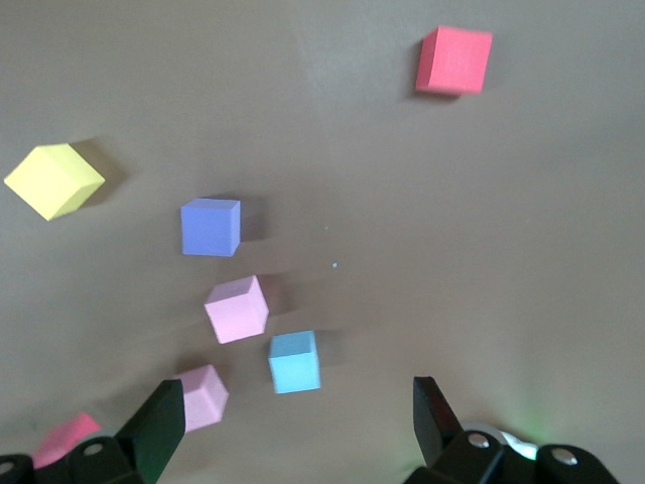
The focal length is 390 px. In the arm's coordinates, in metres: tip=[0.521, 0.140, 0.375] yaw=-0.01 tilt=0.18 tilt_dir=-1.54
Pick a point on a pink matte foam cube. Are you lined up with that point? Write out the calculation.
Pink matte foam cube: at (454, 61)
Where the gripper would land: (311, 206)
Offset right in the picture ≈ 0.158 m
Offset up in the picture ≈ 0.171 m
Picture right, in the arm's axes = (cos(yaw), sin(yaw)) = (cos(-0.01), sin(-0.01)) = (1.000, -0.010)
Picture up, in the arm's axes = (-sin(yaw), cos(yaw)) = (0.010, 1.000)
Move = offset right · picture right + offset up · picture up = 0.158 · (1.000, -0.010) + 0.171 · (0.010, 1.000) = (0.160, 0.169) m
Target = tip + move = (0.521, 0.140) + (0.160, 0.169) = (0.681, 0.309) m
Length of the move = √(0.160² + 0.169²) = 0.233 m
Lined up (within 0.02 m)? 0.233 ≥ 0.02, so no
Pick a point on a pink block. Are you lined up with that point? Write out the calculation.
Pink block: at (205, 392)
Where the gripper would land: (311, 206)
Offset right in the picture ≈ -0.152 m
Offset up in the picture ≈ -0.249 m
Picture right, in the arm's axes = (cos(yaw), sin(yaw)) = (cos(-0.01), sin(-0.01)) = (1.000, -0.010)
Picture up, in the arm's axes = (-sin(yaw), cos(yaw)) = (0.010, 1.000)
Move = offset right · picture right + offset up · picture up = -0.152 · (1.000, -0.010) + (-0.249) · (0.010, 1.000) = (-0.154, -0.247) m
Target = tip + move = (0.521, 0.140) + (-0.154, -0.247) = (0.367, -0.107) m
Length of the move = √((-0.154)² + (-0.247)²) = 0.291 m
Lined up (within 0.02 m)? 0.291 ≥ 0.02, so no
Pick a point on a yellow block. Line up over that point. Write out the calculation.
Yellow block: at (54, 180)
Where the gripper would land: (311, 206)
Offset right in the picture ≈ -0.294 m
Offset up in the picture ≈ 0.047 m
Picture right, in the arm's axes = (cos(yaw), sin(yaw)) = (cos(-0.01), sin(-0.01)) = (1.000, -0.010)
Picture up, in the arm's axes = (-sin(yaw), cos(yaw)) = (0.010, 1.000)
Move = offset right · picture right + offset up · picture up = -0.294 · (1.000, -0.010) + 0.047 · (0.010, 1.000) = (-0.294, 0.050) m
Target = tip + move = (0.521, 0.140) + (-0.294, 0.050) = (0.227, 0.190) m
Length of the move = √((-0.294)² + 0.050²) = 0.298 m
Lined up before moving (within 0.02 m)? 0.298 ≥ 0.02, so no
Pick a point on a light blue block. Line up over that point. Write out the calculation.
Light blue block: at (294, 353)
Where the gripper would land: (311, 206)
Offset right in the picture ≈ -0.026 m
Offset up in the picture ≈ -0.193 m
Picture right, in the arm's axes = (cos(yaw), sin(yaw)) = (cos(-0.01), sin(-0.01)) = (1.000, -0.010)
Picture up, in the arm's axes = (-sin(yaw), cos(yaw)) = (0.010, 1.000)
Move = offset right · picture right + offset up · picture up = -0.026 · (1.000, -0.010) + (-0.193) · (0.010, 1.000) = (-0.028, -0.193) m
Target = tip + move = (0.521, 0.140) + (-0.028, -0.193) = (0.493, -0.053) m
Length of the move = √((-0.028)² + (-0.193)²) = 0.195 m
Lined up before moving (within 0.02 m)? 0.195 ≥ 0.02, so no
